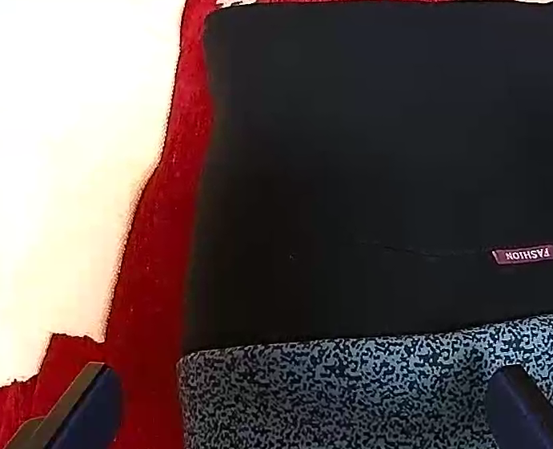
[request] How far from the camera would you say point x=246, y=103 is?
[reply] 0.195 m
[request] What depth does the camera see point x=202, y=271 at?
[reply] 0.166 m
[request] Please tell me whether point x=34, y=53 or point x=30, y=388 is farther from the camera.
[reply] point x=34, y=53
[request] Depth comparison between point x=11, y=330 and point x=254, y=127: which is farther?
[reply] point x=11, y=330
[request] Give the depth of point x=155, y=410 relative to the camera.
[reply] 0.197 m
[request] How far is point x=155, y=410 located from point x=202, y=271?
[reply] 0.076 m
